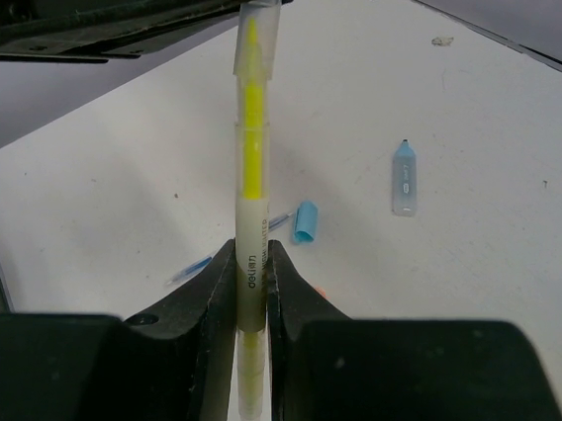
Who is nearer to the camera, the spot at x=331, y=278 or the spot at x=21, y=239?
the spot at x=331, y=278
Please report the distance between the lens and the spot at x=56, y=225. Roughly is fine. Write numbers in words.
forty-five centimetres
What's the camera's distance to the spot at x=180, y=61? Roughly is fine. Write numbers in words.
sixty-one centimetres
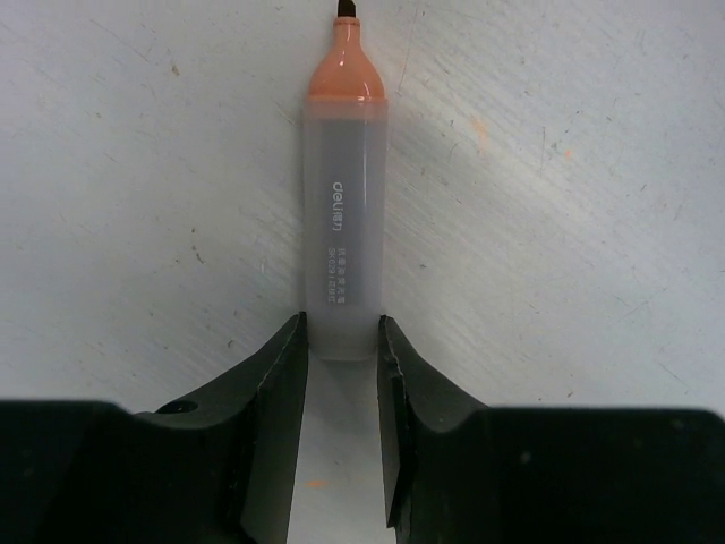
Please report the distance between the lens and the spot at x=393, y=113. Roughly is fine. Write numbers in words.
thirteen centimetres
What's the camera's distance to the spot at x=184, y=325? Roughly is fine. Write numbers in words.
fifteen centimetres
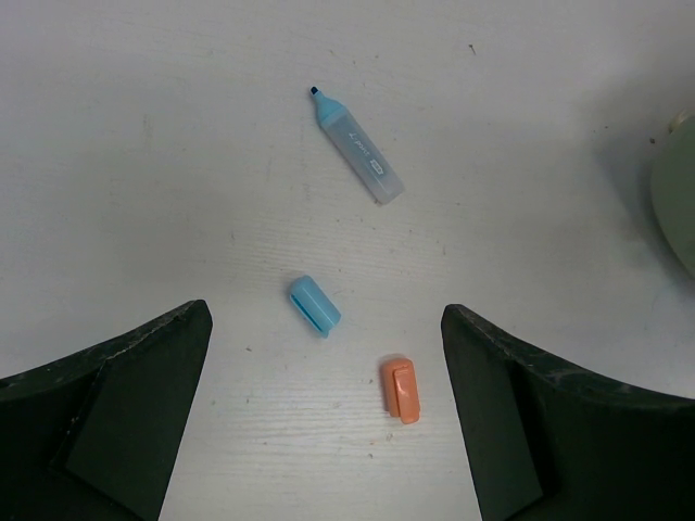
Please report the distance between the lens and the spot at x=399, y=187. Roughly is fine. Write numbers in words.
thirty-three centimetres
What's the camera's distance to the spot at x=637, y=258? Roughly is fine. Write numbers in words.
forty centimetres
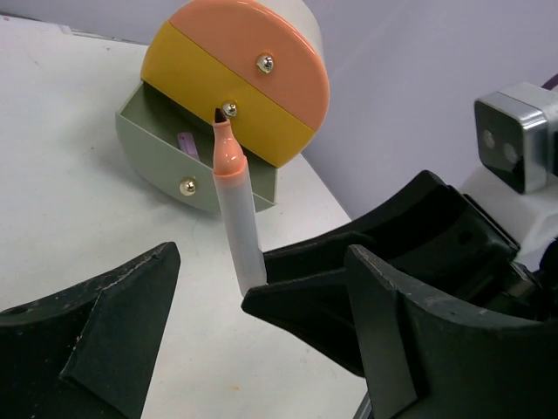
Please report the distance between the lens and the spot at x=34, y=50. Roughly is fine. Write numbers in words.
forty-seven centimetres
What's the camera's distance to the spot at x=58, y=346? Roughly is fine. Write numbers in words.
seven centimetres
